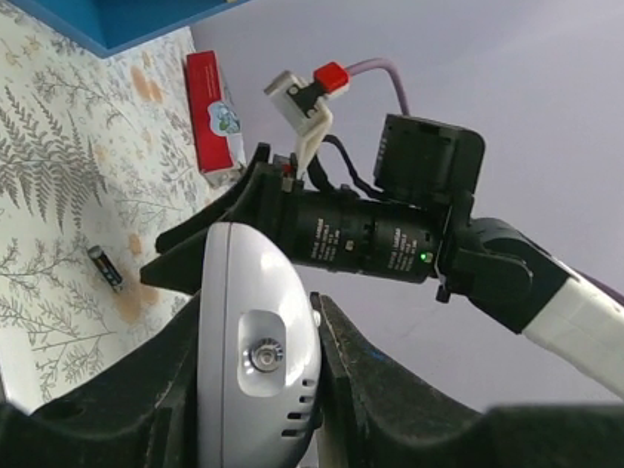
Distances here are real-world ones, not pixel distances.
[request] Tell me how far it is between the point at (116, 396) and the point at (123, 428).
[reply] 1.7cm
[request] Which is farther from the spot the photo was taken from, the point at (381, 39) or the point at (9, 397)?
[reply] The point at (381, 39)
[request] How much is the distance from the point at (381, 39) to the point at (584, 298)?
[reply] 56.9cm
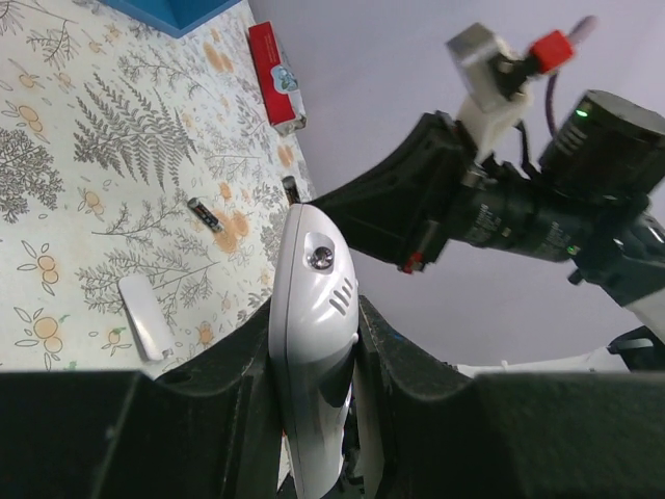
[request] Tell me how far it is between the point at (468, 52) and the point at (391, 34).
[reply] 59.4cm
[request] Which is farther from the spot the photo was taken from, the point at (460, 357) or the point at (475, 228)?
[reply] The point at (460, 357)
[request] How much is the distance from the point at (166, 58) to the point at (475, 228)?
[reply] 35.1cm
